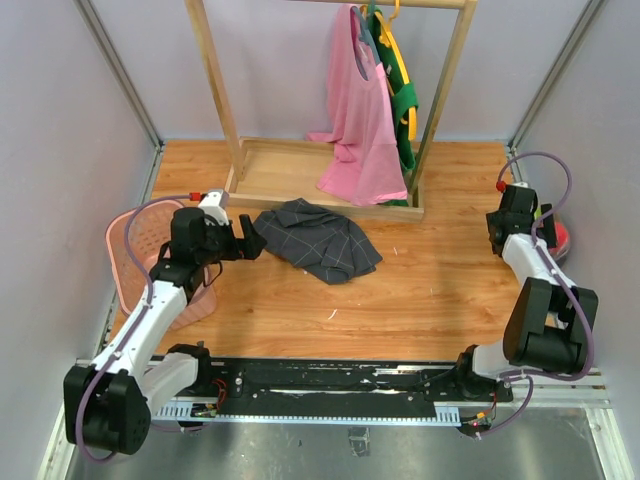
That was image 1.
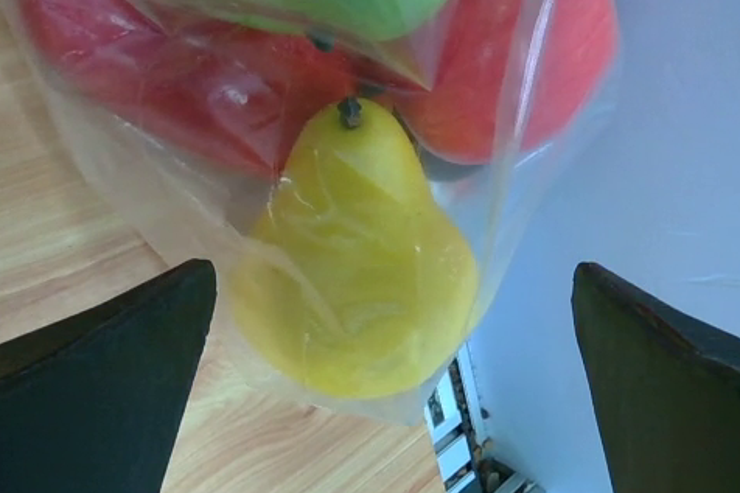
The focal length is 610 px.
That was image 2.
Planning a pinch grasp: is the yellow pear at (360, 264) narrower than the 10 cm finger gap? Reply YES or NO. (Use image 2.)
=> YES.
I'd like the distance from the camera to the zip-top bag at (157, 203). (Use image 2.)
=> The zip-top bag at (157, 203) is at a depth of 20.8 cm.
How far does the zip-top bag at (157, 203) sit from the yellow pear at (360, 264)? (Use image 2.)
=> The zip-top bag at (157, 203) lies at a distance from the yellow pear at (360, 264) of about 9.3 cm.
